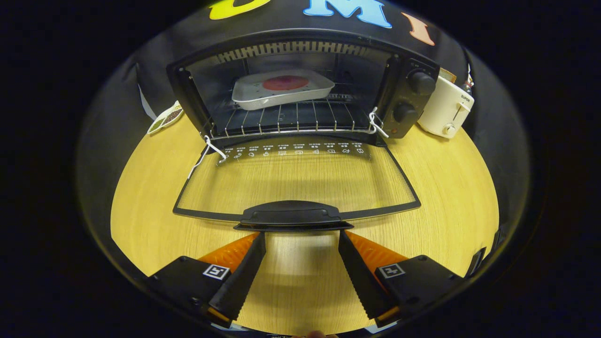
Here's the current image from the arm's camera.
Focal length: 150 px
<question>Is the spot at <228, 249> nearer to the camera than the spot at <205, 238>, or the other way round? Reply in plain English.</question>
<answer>Between the spot at <205, 238> and the spot at <228, 249>, the one more in the foreground is the spot at <228, 249>.</answer>
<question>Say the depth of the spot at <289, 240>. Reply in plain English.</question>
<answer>Relative to the camera, the spot at <289, 240> sits at a depth of 15.0 centimetres.</answer>
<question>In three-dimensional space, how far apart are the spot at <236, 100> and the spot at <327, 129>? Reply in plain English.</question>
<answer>In the real scene, the spot at <236, 100> and the spot at <327, 129> are separated by 16.2 centimetres, point to point.</answer>
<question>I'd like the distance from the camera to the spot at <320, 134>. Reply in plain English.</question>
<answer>Looking through the camera, the spot at <320, 134> is about 20.1 centimetres away.</answer>
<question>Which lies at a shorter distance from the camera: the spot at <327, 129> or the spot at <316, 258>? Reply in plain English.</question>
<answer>Between the spot at <327, 129> and the spot at <316, 258>, the one closer to the camera is the spot at <316, 258>.</answer>
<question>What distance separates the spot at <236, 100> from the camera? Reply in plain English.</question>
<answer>The distance between the lens and the spot at <236, 100> is 20.7 centimetres.</answer>
